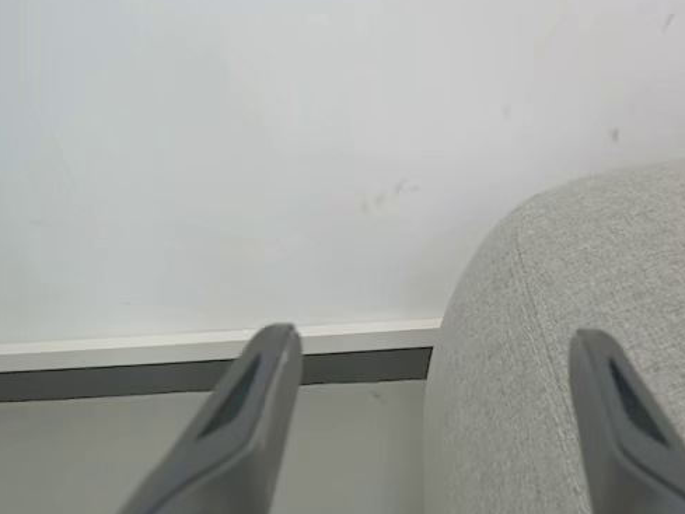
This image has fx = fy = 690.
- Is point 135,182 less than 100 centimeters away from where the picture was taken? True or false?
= True
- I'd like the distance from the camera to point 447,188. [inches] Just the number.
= 22.7
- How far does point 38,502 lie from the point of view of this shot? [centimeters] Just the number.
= 60.8
